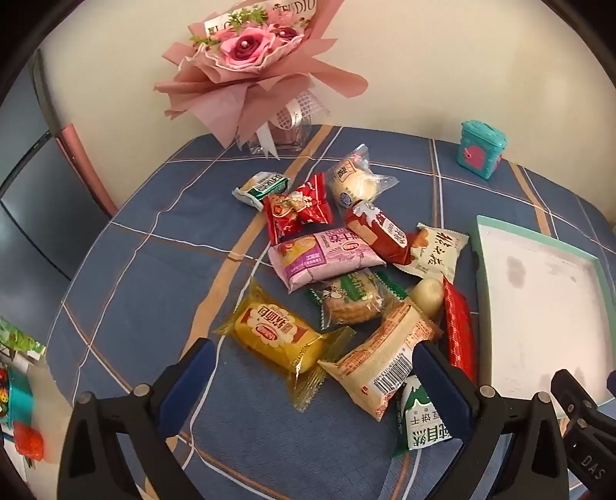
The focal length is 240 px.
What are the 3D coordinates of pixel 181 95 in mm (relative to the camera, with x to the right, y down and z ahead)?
(-214, -286, 264)

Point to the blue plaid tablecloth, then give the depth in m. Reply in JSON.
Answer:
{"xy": [154, 246], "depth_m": 0.315}

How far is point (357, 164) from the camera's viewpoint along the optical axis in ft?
0.909

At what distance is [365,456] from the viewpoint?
0.147 metres

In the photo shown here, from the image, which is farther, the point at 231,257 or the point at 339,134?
the point at 339,134

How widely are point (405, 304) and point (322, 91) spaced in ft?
1.528

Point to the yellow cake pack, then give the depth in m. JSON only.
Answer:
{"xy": [275, 335], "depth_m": 0.171}

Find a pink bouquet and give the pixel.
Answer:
(250, 65)

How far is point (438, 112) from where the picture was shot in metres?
0.353

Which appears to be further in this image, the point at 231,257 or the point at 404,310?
the point at 231,257

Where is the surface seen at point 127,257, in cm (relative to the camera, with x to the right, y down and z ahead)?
(-31.6, -2.2, 31.4)

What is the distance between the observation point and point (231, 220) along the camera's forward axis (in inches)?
12.48

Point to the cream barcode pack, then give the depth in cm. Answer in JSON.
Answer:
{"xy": [385, 354], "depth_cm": 15.8}

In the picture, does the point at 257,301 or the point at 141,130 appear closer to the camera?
the point at 257,301

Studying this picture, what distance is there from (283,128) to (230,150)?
0.226m

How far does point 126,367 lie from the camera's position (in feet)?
0.682

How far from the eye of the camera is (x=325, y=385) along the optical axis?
0.187m

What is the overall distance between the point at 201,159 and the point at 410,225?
463mm

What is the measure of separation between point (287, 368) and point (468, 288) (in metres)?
0.204

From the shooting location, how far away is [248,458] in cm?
15.3

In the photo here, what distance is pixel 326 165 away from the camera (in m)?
0.360
